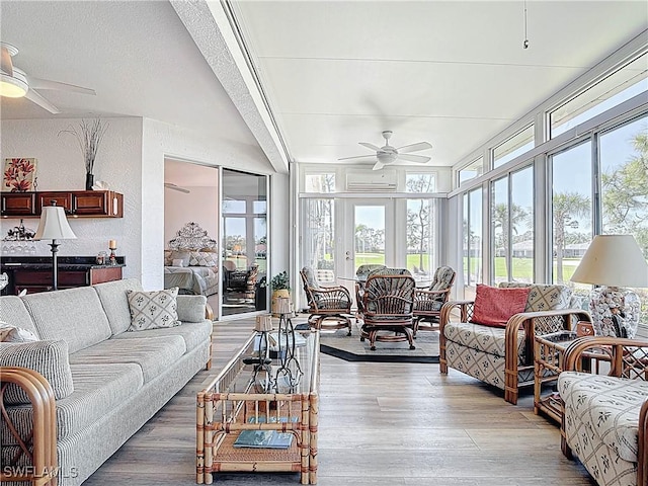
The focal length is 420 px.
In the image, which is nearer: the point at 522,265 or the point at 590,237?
the point at 590,237

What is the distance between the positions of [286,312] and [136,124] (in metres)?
4.04

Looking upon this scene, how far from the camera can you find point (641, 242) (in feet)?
10.7

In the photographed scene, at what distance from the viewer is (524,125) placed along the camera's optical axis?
520cm

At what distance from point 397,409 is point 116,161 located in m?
4.57

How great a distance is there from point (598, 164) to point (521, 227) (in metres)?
1.68

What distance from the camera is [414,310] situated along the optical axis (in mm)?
5473

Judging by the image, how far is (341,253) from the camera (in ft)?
26.8

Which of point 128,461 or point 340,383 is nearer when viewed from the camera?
point 128,461

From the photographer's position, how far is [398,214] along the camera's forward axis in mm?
8188

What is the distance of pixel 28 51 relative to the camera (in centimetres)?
355

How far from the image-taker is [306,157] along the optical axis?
300 inches

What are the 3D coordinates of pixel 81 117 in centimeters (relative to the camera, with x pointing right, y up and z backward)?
(-311, 160, -535)

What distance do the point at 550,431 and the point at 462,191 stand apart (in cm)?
530

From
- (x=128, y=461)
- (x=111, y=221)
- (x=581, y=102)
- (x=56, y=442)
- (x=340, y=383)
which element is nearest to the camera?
(x=56, y=442)

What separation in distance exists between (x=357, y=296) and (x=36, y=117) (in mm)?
4759

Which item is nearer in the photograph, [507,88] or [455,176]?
[507,88]

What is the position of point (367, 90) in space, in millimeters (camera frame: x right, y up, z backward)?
(448, 1586, -4348)

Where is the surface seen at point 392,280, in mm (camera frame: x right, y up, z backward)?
(765, -425, -4676)

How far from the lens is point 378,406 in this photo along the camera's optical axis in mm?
2990

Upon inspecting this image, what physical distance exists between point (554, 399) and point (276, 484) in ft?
6.48

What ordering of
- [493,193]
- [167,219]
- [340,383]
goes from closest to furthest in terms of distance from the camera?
[340,383], [493,193], [167,219]

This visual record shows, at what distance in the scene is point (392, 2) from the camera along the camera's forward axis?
9.20 ft
